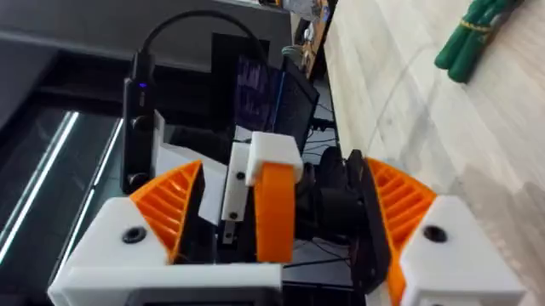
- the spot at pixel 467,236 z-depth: 114 mm
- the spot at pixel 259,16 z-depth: 2840 mm
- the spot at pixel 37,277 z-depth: 2392 mm
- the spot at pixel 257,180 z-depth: 198 mm
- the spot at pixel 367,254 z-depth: 389 mm
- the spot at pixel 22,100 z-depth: 2691 mm
